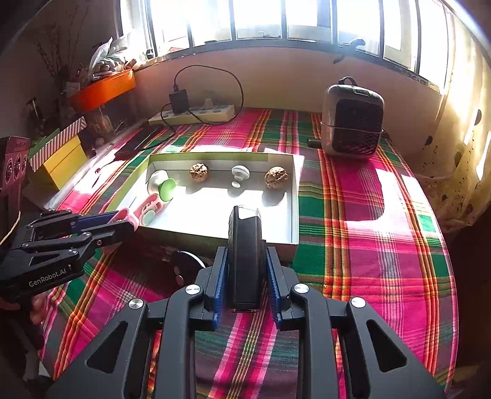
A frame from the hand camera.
Q: How do the plaid cloth seen at [372, 241] and the orange bin seen at [123, 78] compare, which is closer to the camera?
A: The plaid cloth.
Q: Planning a pinch grasp: is the walnut seen at [276, 176] narrower than the 1.3 centimeters finger gap?
A: No.
Q: What distance is the walnut seen at [276, 176] from the camera at?
A: 23.8 centimeters.
